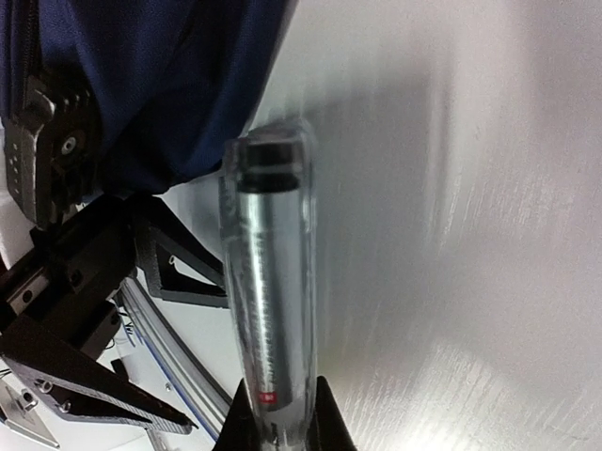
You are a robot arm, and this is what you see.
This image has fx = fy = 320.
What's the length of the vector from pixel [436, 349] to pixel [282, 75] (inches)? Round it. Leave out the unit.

5

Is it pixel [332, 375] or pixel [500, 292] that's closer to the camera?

pixel [500, 292]

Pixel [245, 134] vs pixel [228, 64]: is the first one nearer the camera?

no

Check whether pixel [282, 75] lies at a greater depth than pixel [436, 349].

yes

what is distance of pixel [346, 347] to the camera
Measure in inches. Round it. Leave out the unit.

5

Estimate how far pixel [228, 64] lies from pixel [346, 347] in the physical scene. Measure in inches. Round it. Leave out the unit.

5

